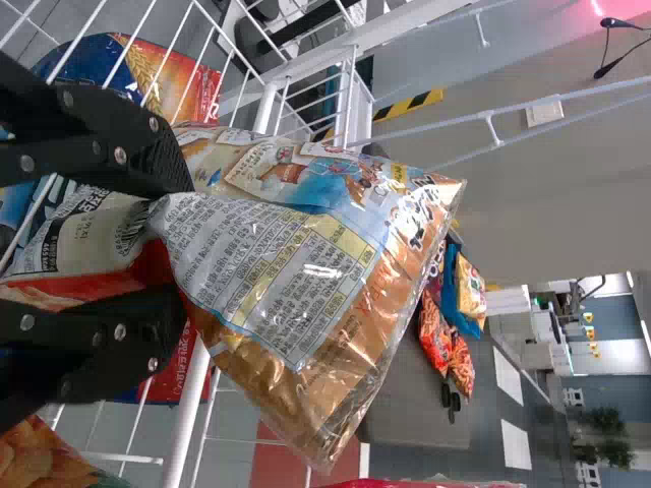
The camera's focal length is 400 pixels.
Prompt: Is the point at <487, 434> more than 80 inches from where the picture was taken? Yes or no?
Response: Yes

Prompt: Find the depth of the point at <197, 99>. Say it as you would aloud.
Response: Twelve inches

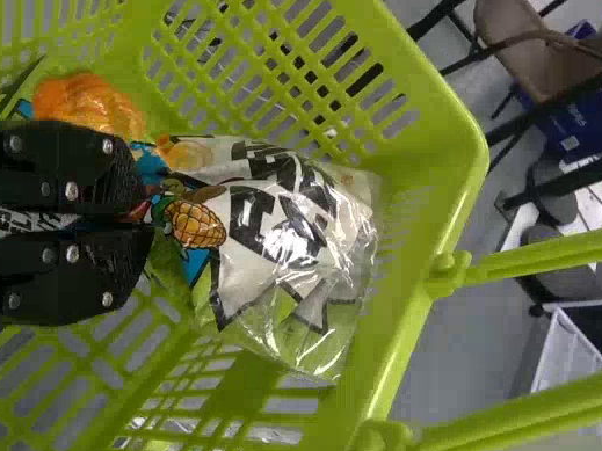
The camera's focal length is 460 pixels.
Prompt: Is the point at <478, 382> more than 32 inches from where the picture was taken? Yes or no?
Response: Yes

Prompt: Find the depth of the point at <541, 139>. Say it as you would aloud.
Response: Eighty-four inches

